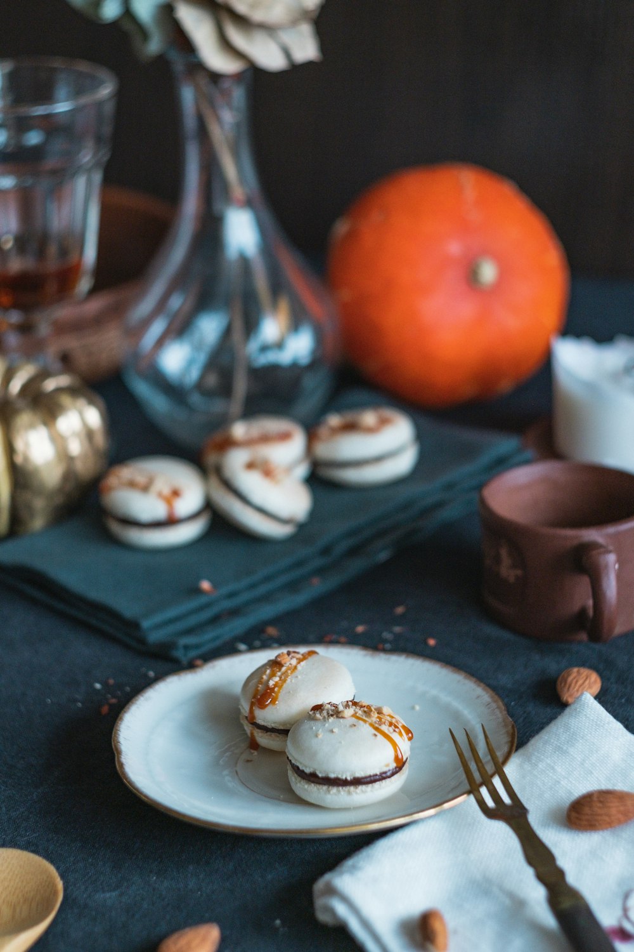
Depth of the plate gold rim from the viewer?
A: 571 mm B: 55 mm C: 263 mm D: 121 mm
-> A
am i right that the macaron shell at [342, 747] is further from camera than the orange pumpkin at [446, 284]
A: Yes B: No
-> B
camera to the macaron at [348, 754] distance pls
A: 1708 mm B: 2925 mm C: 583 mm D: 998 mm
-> C
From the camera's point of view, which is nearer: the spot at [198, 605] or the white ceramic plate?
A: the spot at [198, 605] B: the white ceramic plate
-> B
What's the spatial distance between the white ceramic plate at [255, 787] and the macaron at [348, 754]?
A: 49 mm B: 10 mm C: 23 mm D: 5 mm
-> A
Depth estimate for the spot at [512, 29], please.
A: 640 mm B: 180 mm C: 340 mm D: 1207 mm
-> D
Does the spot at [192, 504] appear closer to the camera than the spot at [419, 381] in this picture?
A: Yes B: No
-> A
